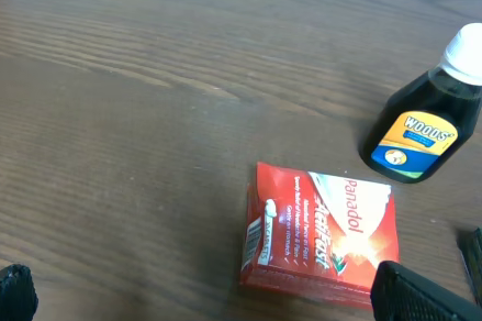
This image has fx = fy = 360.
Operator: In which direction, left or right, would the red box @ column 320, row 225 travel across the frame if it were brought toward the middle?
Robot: left
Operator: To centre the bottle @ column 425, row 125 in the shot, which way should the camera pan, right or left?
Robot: right
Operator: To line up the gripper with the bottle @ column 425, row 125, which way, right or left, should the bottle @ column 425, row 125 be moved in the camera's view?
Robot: left
